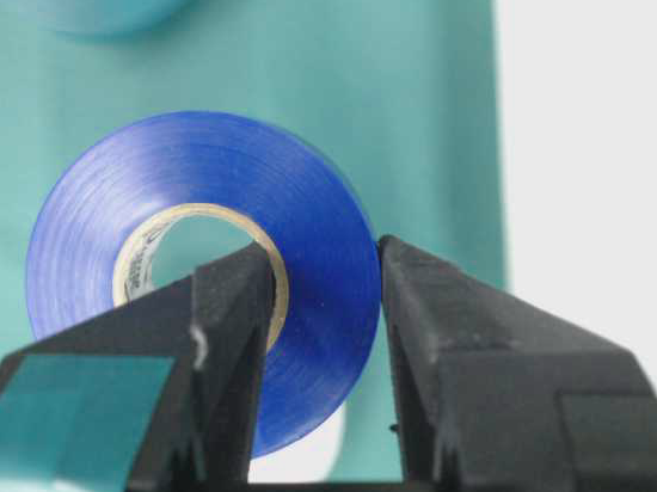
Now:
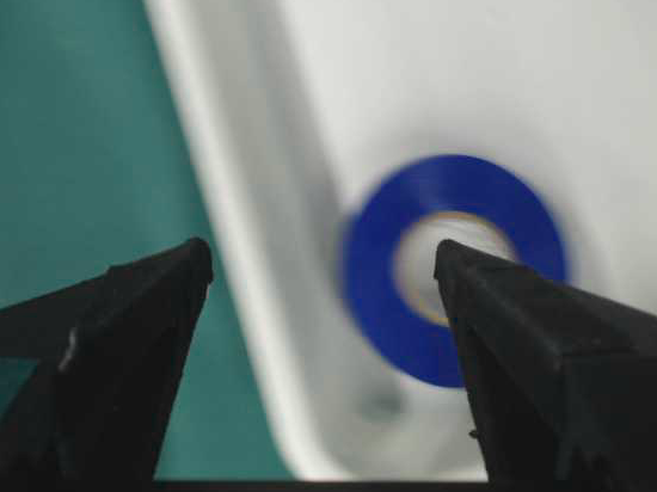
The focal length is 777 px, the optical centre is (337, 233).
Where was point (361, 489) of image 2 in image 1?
on the gripper
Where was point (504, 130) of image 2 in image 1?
out of view
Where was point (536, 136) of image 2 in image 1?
out of view
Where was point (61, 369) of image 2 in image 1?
on the gripper
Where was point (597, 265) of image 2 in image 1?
out of view
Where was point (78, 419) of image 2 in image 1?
on the gripper
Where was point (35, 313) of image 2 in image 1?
on the gripper
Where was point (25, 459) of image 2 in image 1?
on the gripper
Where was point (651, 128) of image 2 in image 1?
out of view
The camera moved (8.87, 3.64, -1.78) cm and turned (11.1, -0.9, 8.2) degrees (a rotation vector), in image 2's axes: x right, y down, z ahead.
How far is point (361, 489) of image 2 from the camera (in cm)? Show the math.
Same point in image 1: it moves with the camera, so can't triangulate
Depth by eye ≈ 8.5 cm
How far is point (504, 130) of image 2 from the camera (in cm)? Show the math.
Same point in image 1: out of view, so can't triangulate
Depth by eye ≈ 27.6 cm
